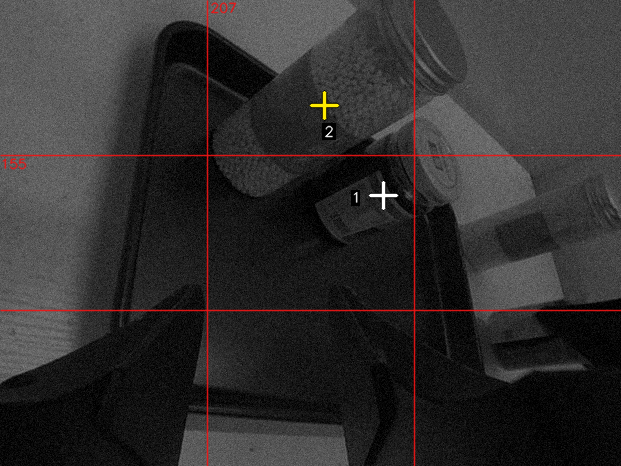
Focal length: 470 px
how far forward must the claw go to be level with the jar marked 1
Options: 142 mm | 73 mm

142 mm

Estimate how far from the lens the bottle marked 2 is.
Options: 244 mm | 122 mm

244 mm

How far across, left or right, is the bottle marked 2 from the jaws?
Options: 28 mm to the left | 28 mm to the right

28 mm to the right

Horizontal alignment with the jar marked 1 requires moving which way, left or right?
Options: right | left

right

